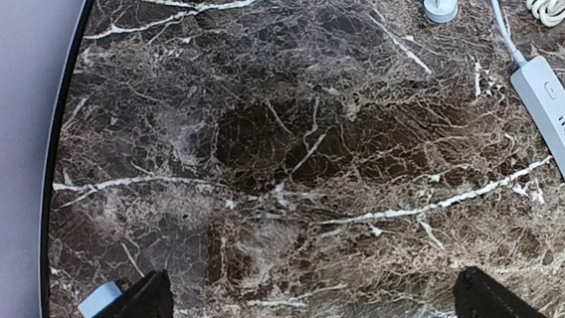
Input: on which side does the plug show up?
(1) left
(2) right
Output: 2
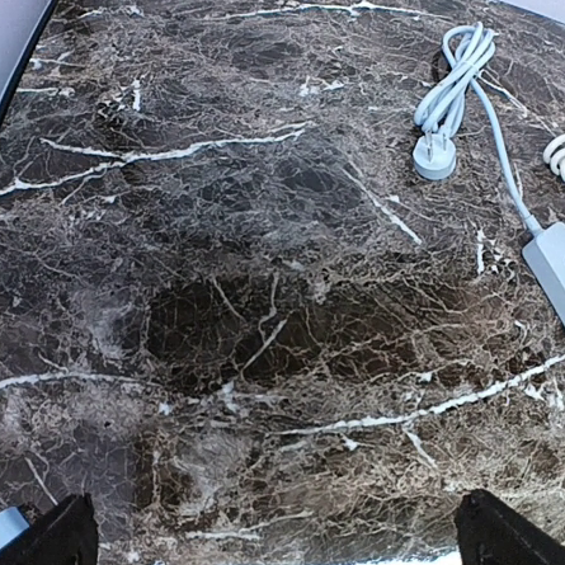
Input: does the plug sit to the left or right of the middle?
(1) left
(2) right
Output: 2
